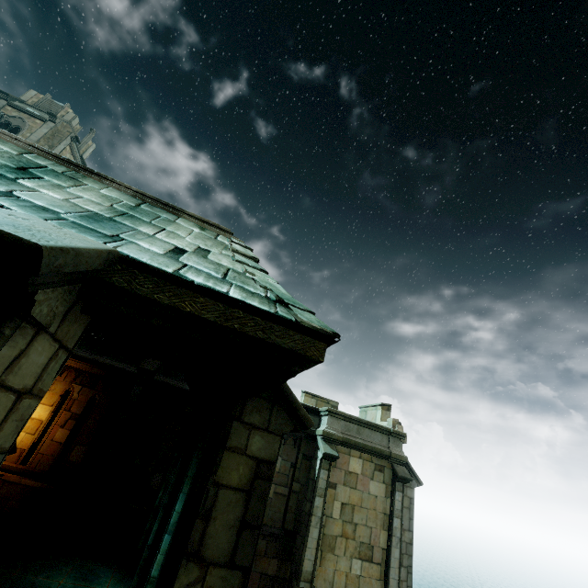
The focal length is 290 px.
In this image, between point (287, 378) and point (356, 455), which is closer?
point (287, 378)

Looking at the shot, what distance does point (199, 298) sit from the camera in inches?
93.0

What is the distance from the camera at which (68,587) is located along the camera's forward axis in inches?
263

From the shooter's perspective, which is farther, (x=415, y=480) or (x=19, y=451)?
(x=415, y=480)

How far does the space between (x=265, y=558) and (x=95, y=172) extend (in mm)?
13928

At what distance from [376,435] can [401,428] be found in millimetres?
1737

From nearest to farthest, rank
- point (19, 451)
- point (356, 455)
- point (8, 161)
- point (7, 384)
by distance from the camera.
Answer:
point (7, 384) < point (8, 161) < point (19, 451) < point (356, 455)

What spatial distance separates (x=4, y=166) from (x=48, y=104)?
128 ft

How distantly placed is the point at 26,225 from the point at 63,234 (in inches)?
8.5

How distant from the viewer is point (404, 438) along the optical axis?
46.3 ft

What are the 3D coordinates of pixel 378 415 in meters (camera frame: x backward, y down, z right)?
(-15.93, 6.60, 4.60)

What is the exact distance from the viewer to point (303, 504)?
1209 centimetres

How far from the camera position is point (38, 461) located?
10234 mm

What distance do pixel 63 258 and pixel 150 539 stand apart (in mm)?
6742

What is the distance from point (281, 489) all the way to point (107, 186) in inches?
519

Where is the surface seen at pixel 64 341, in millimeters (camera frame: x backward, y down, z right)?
(-2188, 352, -1706)

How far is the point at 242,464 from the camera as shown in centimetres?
370

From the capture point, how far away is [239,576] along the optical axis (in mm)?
3240

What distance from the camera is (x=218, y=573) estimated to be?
3191 mm

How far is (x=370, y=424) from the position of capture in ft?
45.2

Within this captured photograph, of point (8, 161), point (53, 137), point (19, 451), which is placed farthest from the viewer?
point (53, 137)

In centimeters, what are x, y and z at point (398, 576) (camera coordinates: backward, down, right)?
(-1159, 1114, 411)

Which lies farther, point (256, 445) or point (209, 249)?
point (256, 445)
